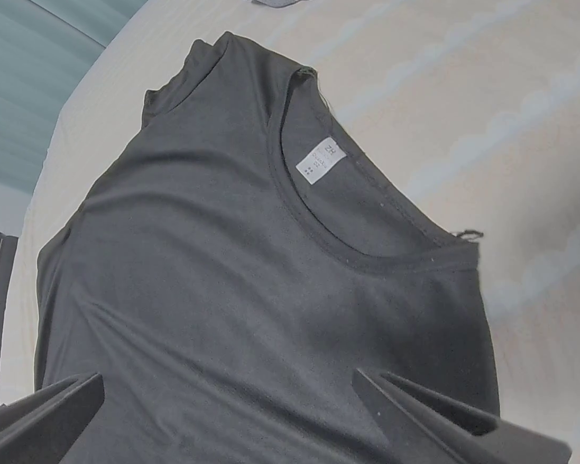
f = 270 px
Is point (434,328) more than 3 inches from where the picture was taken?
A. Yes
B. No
A.

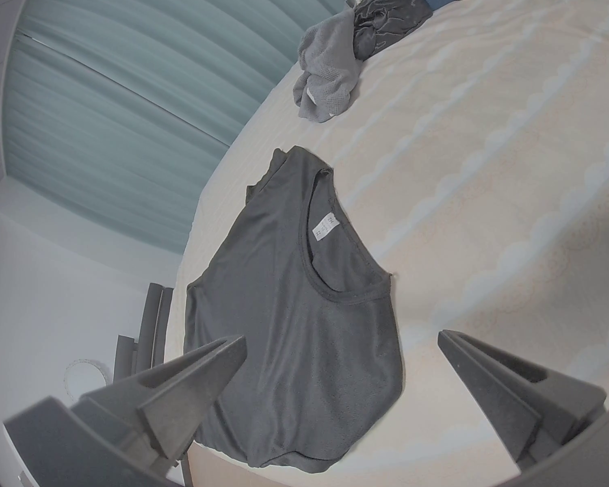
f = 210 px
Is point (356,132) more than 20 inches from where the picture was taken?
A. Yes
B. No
B.

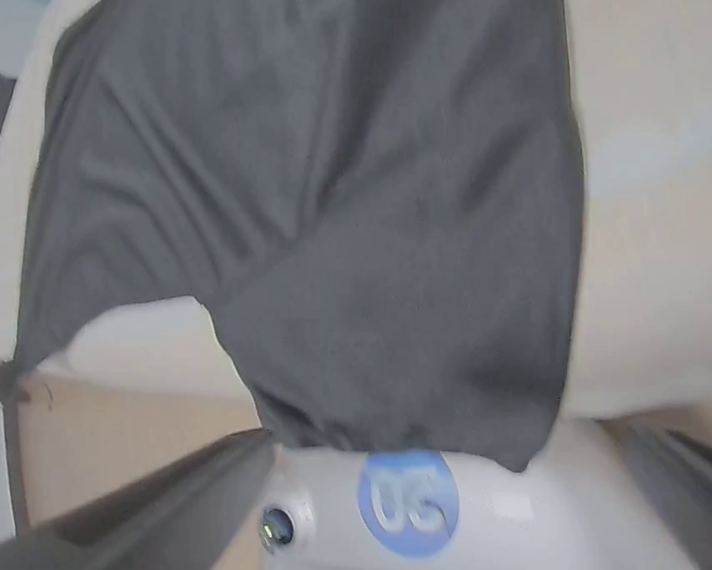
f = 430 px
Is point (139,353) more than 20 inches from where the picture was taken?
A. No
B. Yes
A.

